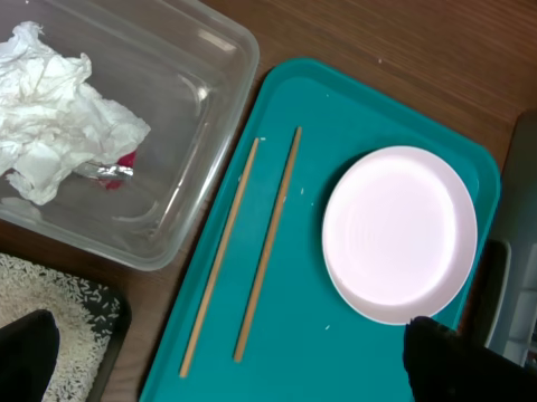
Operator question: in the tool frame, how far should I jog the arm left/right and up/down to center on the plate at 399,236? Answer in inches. right 7.3 inches; down 5.4 inches
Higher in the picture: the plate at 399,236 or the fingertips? the plate at 399,236
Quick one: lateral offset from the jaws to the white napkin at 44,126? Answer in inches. left 5.6 inches
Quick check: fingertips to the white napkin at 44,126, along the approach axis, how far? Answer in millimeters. ~199 millimeters
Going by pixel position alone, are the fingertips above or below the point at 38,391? above
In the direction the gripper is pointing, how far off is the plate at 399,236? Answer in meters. ~0.273 meters
